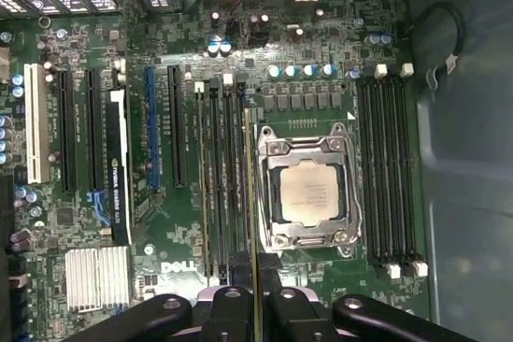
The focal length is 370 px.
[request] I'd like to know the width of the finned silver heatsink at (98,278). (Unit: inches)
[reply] 1.7 inches
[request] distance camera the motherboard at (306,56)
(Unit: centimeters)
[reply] 28.7 centimeters
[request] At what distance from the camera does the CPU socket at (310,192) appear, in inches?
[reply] 10.9 inches
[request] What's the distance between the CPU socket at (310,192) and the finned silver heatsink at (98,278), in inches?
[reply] 6.6 inches
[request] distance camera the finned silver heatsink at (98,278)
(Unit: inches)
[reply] 10.4 inches
